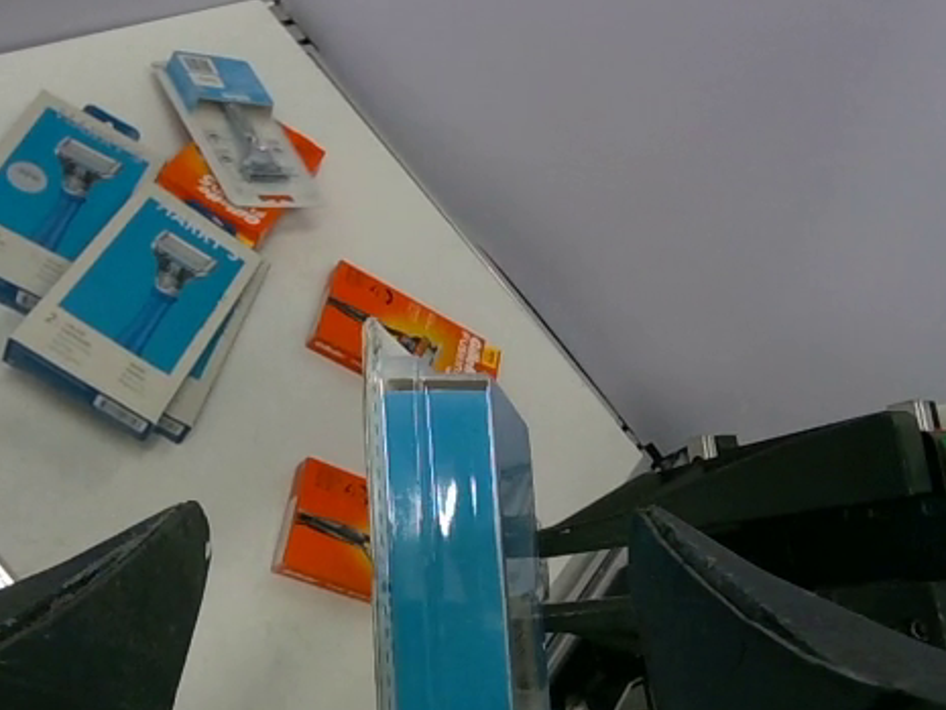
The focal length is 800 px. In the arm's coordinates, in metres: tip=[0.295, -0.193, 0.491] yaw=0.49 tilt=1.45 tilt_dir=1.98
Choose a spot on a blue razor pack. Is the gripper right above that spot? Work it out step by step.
Blue razor pack: pixel (448, 458)
Spot straight below the gripper: (420, 520)
Error right in the picture ~ 0.003 m
Error up in the picture ~ 0.011 m
Picture right, in the arm's axes = (cos(yaw), sin(yaw)) = (cos(0.49), sin(0.49)) = (0.882, 0.471)
Picture up, in the arm's axes = (-sin(yaw), cos(yaw)) = (-0.471, 0.882)
Move = error right * picture right + error up * picture up = 0.003 * (0.882, 0.471) + 0.011 * (-0.471, 0.882) = (-0.003, 0.011) m
Goal = tip + move = (0.295, -0.193) + (-0.003, 0.011) = (0.292, -0.182) m
Distance to move = sqrt((-0.003)**2 + 0.011**2) = 0.011 m
Lined up (within 0.02 m)? 0.011 < 0.02, so yes
